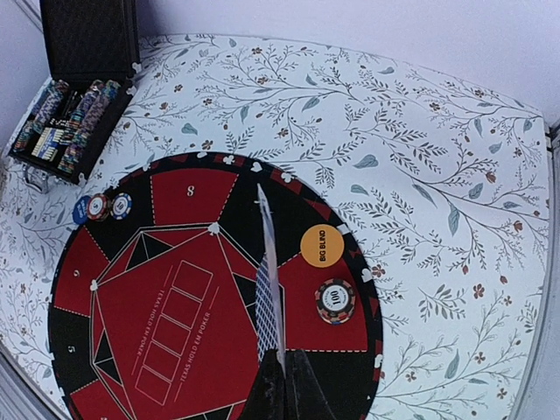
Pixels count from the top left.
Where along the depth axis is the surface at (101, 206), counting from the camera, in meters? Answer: 0.370 meters
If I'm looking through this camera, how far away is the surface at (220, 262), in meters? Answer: 0.342 meters
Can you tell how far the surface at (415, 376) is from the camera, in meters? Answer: 0.267 meters
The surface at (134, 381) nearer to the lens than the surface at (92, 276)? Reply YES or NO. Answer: YES
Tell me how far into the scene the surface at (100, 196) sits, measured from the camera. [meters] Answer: 0.376 meters
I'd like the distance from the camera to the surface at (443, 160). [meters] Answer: 0.343 meters
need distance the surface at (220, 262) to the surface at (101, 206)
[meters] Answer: 0.195 meters
